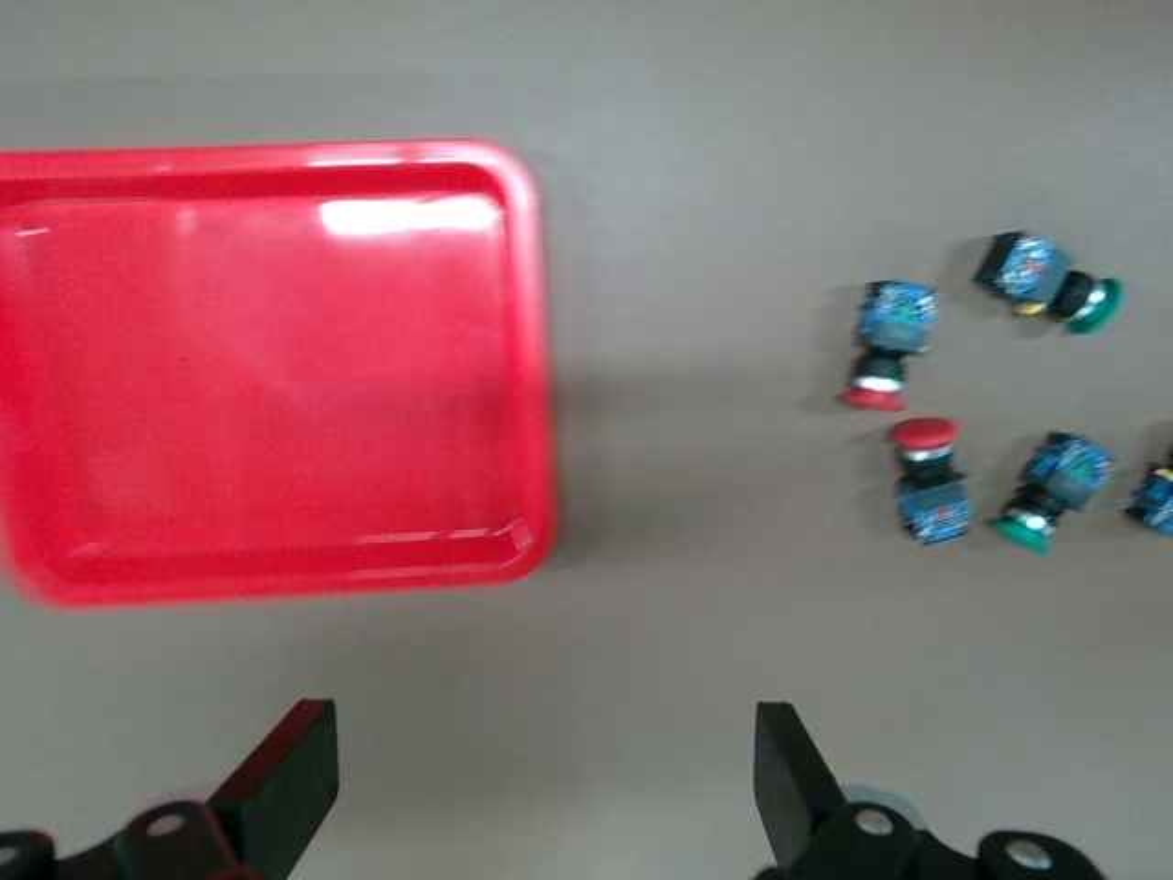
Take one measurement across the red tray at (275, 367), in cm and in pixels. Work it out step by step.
Physical span ≈ 26.3 cm
Opposite edges: (269, 146), (280, 595)
Apparent span = √((280 - 269)² + (595 - 146)²) = 449 px
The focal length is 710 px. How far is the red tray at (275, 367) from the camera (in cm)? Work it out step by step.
Distance = focal length × physical span / apparent span = 710 × 26.3 / 449 = 41.6 cm
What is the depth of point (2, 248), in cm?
40.7
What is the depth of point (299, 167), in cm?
38.6
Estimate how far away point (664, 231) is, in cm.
43.5
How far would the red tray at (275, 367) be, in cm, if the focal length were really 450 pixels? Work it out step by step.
Distance = focal length × physical span / apparent span = 450 × 26.3 / 449 = 26.4 cm
